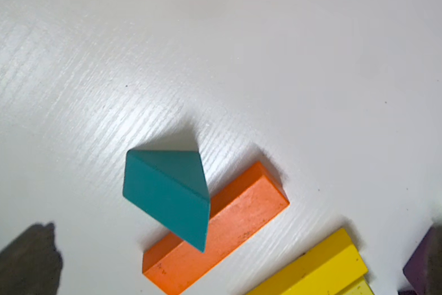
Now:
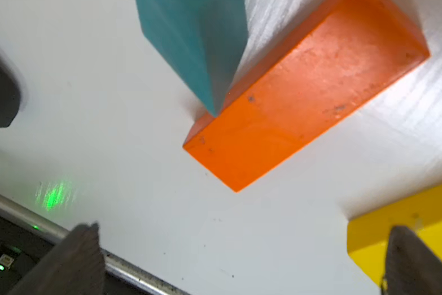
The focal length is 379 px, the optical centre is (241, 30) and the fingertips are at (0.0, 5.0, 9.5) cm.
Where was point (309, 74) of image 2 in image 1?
[234, 217]
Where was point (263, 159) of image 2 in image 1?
[196, 272]
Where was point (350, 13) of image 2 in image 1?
[259, 186]
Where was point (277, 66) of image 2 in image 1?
[218, 214]
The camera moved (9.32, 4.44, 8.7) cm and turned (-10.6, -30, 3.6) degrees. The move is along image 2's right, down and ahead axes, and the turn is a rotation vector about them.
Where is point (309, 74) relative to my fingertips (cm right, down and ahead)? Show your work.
Match in image 1: (234, 217)
Lens distortion: small
Without the rotation = (234, 217) rotated by (10.6, 30, -3.6) degrees = (454, 148)
Shift in x = 454 - 309 = 145 px
Pixels from centre = 454 - 241 = 213 px
Depth = (focal length * move right - pixels from centre * move ahead) / shift = (379 * 9.32 - 213 * 8.7) / 145 = (3532.28 - 1853.1) / 145 = 1679.18 / 145 = 11.6 cm
Right of the camera = (x - centre x) * depth / focal length = (309 - 241) * 11.6 / 379 = 2.1 cm
Down from the camera = (y - centre y) * depth / focal length = (74 - 30) * 11.6 / 379 = 1.3 cm
From the fingertips = (right, down, depth) - fingertips = (2.1, 1.3, 11.6) - (0.0, 5.0, 9.5) = (2.1, -3.7, 2.1) cm
Between the fingers? no
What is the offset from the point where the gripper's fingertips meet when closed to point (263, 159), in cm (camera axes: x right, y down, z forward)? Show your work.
Match in image 1: (196, 272)
Lens distortion: small
Without the rotation = (196, 272) rotated by (10.6, 30, -3.6) degrees = (412, 194)
Shift in x = 412 - 263 = 149 px
Pixels from centre = 412 - 241 = 171 px
Depth = (focal length * move right - pixels from centre * move ahead) / shift = (379 * 9.32 - 171 * 8.7) / 149 = (3532.28 - 1487.7) / 149 = 2044.58 / 149 = 13.7 cm
Right of the camera ≈ 0.8 cm
Down from the camera ≈ 4.4 cm
From the fingertips = (right, down, depth) - fingertips = (0.8, 4.4, 13.7) - (0.0, 5.0, 9.5) = (0.8, -0.6, 4.2) cm
Between the fingers? no
